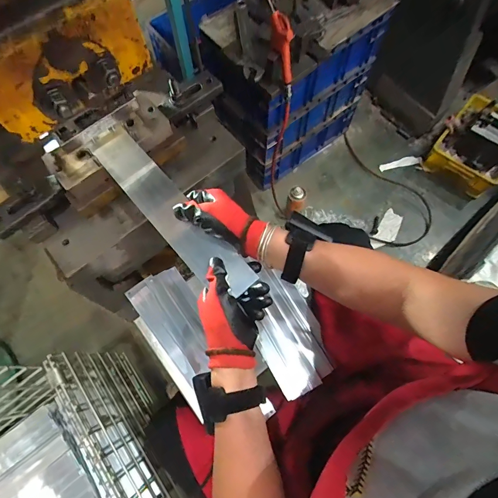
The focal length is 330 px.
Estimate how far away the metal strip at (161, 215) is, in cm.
48.6
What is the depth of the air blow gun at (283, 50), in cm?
78.4
